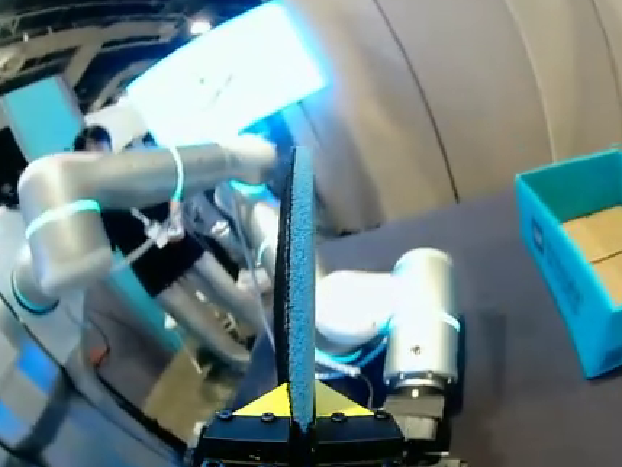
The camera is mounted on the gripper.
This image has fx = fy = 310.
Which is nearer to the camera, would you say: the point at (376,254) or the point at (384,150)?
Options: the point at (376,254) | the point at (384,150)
the point at (376,254)
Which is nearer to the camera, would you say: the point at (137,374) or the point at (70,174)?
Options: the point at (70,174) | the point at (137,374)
the point at (70,174)
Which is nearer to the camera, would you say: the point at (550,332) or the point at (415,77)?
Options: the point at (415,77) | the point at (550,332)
the point at (550,332)
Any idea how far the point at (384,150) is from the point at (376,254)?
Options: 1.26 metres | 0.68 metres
1.26 metres
